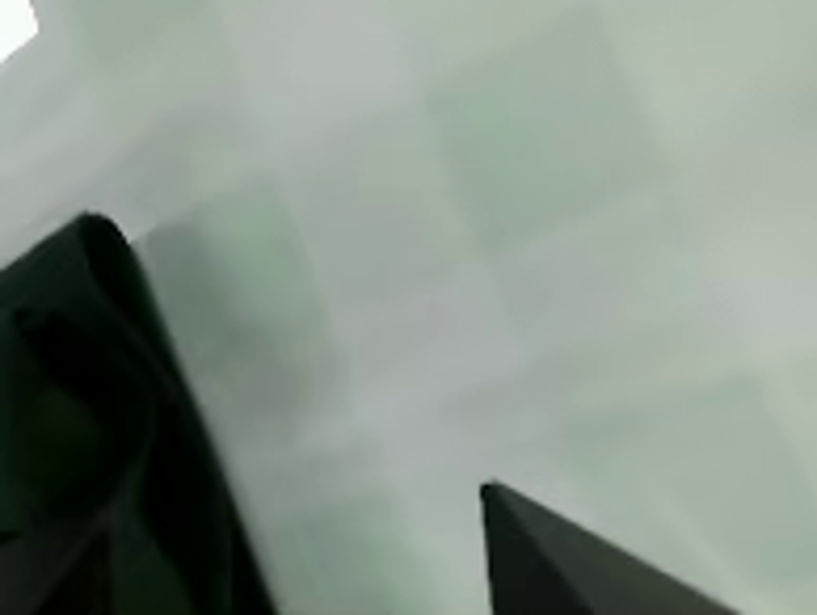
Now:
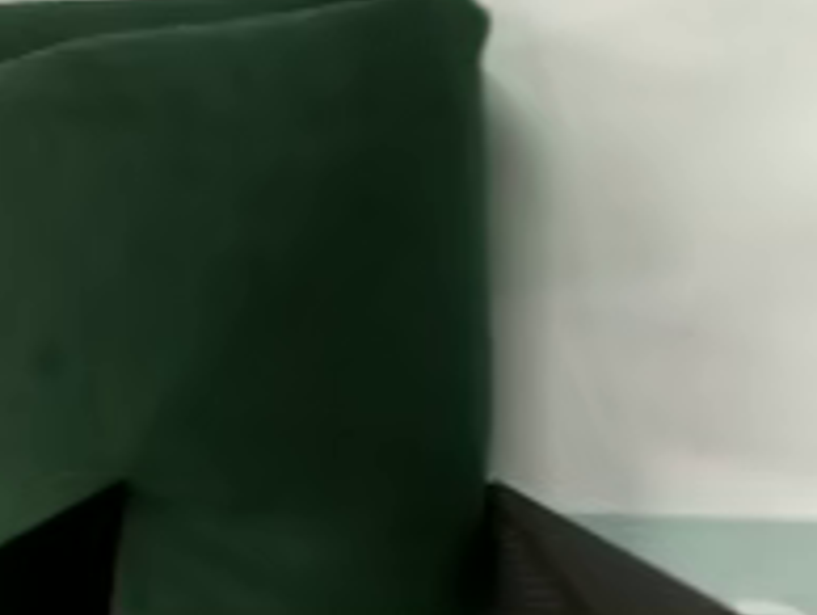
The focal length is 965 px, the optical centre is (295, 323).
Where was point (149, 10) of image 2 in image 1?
out of view
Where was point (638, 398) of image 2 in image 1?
out of view
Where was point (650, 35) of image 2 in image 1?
out of view
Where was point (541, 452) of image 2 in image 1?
out of view
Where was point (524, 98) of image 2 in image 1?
out of view
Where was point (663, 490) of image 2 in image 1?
out of view
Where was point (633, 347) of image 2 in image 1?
out of view
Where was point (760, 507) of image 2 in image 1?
out of view
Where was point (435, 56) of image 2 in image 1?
out of view
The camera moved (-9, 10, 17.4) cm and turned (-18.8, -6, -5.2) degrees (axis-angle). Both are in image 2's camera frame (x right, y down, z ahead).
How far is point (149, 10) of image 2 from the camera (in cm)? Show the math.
Match in image 1: out of view, so can't triangulate
Depth by eye ~ 19.2 cm
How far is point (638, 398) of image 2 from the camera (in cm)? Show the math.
Match in image 1: out of view, so can't triangulate
Depth by eye ~ 15.6 cm
